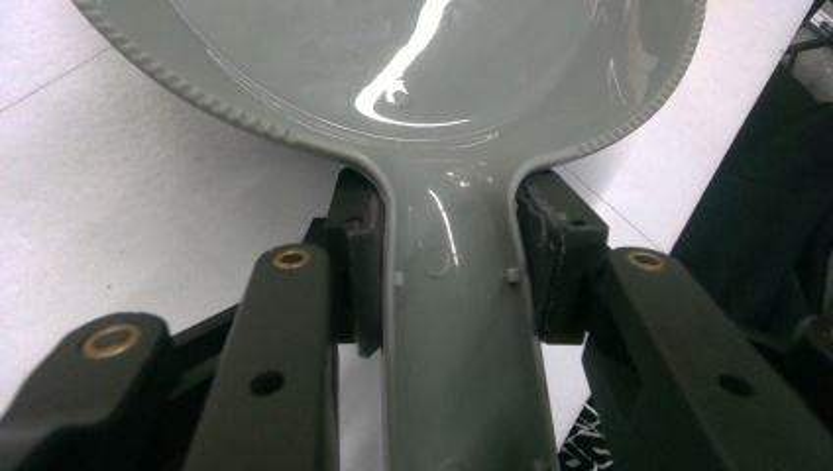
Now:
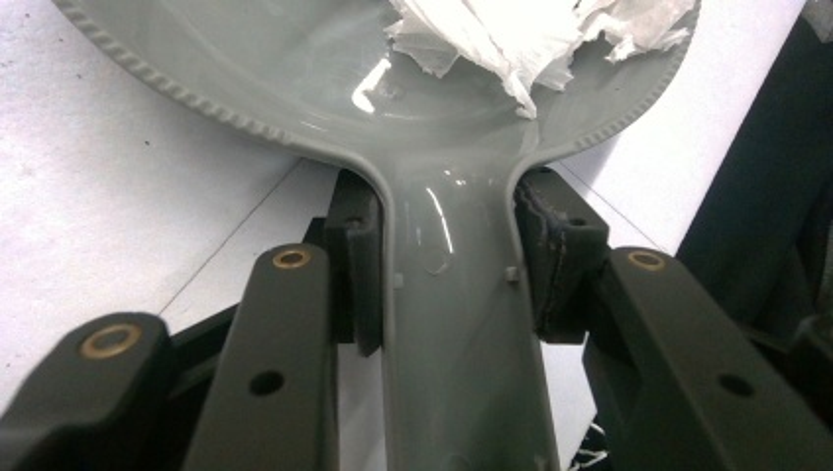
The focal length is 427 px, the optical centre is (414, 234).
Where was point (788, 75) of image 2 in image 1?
[782, 127]
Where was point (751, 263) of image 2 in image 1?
[751, 285]
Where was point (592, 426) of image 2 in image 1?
hidden
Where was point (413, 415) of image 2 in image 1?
moved
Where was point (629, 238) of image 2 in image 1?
[629, 238]
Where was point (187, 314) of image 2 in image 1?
hidden
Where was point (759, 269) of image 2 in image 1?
[758, 290]
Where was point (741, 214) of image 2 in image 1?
[740, 242]
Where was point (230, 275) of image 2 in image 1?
hidden
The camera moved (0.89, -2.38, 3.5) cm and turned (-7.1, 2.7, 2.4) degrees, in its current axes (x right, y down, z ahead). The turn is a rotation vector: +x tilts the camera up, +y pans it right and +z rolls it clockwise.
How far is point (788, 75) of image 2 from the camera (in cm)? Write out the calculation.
In image 1: (782, 127)
Lens distortion: small
Without the rotation = (782, 127) rotated by (7.1, -2.7, -2.4) degrees = (757, 59)
Disparity in x = 757 − 788 = -31 px
Pixels from centre = 757 − 414 = 343 px
Depth = (focal length × move right − pixels from centre × move ahead) / disparity = (427 × 0.89 − 343 × 3.5) / (-31) = (380.03 − 1200.5) / (-31) = -820.47 / (-31) = 26.5 cm
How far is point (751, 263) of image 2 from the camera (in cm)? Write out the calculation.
In image 1: (751, 285)
Lens distortion: small
Without the rotation = (751, 285) rotated by (7.1, -2.7, -2.4) degrees = (719, 218)
Disparity in y = 218 − 263 = -45 px
Pixels from centre = 218 − 234 = -16 px
Depth = (focal length × move down − pixels from centre × move ahead) / disparity = (427 × (-2.38) − (-16) × 3.5) / (-45) = (-1016.26 − (-56)) / (-45) = -960.26 / (-45) = 21.3 cm
